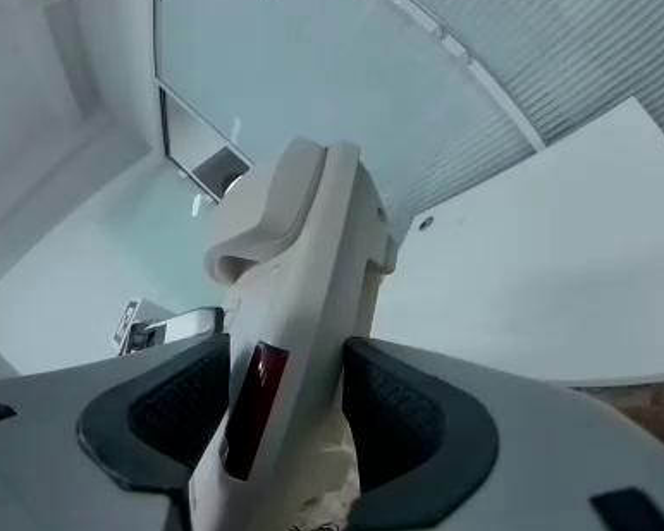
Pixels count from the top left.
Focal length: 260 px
How much distance separates the camera from pixel (x=221, y=59)? Reply in plain English. -> 81.8 centimetres.
Give the depth of pixel (x=179, y=152) relative to the camera. Reply in plain English. -> Pixel (x=179, y=152) sits about 182.2 centimetres away.
Is pixel (x=432, y=76) nearer than 100 centimetres to the camera or not? Return a boolean. -> True
Give an estimate of the distance between pixel (x=179, y=152) and pixel (x=221, y=59). Reply in plain English. -> Around 130.8 centimetres.
what depth is pixel (x=226, y=91) at
Reply in plain English. -> About 96.0 centimetres from the camera.
Could you estimate how far pixel (x=515, y=153) is from the camera? Reply in plain English. -> The depth is 66.4 centimetres.
